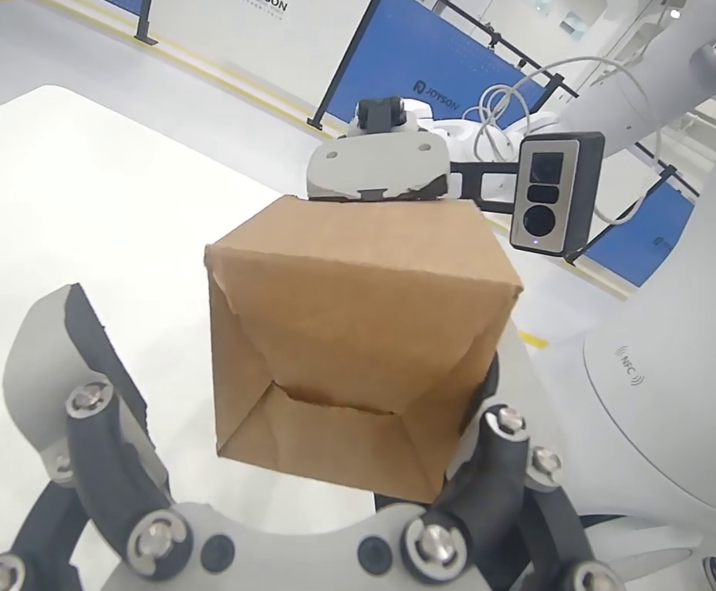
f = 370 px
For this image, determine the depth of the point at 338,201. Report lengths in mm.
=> 152 mm
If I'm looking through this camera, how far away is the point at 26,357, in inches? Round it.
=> 3 in
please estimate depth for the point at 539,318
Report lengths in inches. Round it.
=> 103 in
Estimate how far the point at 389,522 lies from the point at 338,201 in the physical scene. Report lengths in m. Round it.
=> 0.12 m
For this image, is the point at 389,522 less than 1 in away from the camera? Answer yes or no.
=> No
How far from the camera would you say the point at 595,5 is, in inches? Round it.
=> 169 in
